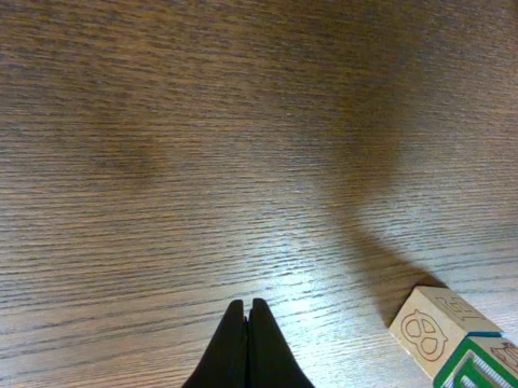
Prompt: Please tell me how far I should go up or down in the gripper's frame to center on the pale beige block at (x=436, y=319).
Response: Down: 5.2 cm

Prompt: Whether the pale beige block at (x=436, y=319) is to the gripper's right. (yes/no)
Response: Yes

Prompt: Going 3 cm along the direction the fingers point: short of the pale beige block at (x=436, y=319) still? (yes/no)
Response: Yes

